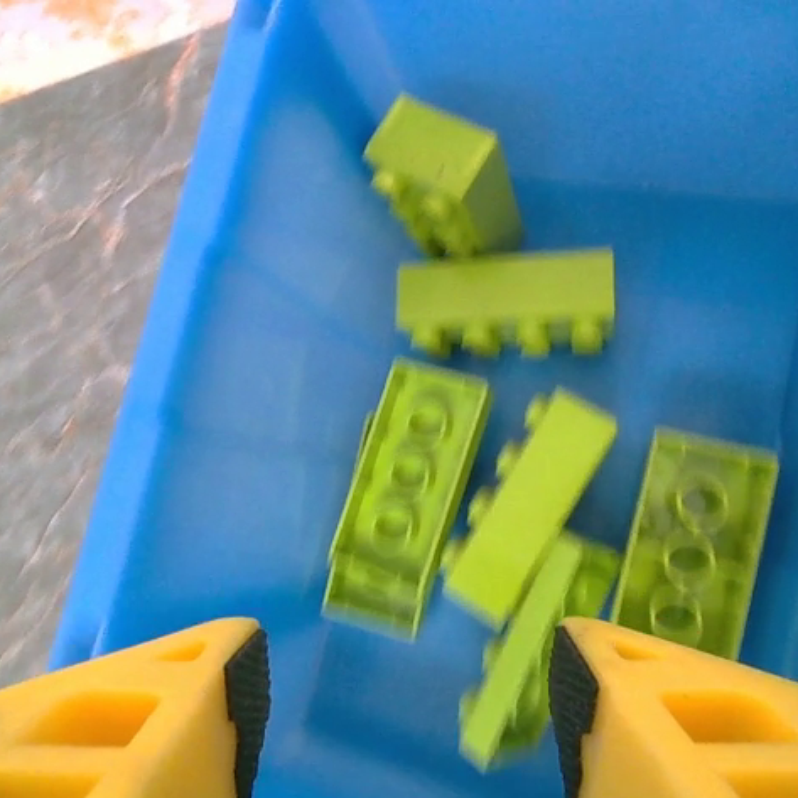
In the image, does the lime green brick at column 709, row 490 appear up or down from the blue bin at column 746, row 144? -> down
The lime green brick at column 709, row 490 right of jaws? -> yes
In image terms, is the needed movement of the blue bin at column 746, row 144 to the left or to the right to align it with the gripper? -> left
